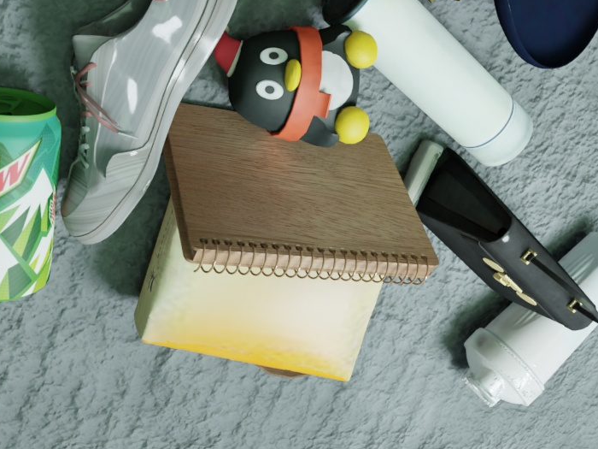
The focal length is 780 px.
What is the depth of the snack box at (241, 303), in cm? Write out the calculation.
Edge pixels: (148, 268), (362, 342)
Real size ≈ 19.6 cm
Apparent size = √((362 − 148)² + (342 − 268)²) = 226 px
Distance = focal length × real size ÷ apparent size = 780 × 19.6 ÷ 226 = 67.6 cm
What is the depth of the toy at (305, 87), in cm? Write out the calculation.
Edge pixels: (213, 53), (377, 53)
Real size ≈ 13.2 cm
Apparent size = 377 − 213 = 164 px
Distance = focal length × real size ÷ apparent size = 780 × 13.2 ÷ 164 = 62.8 cm
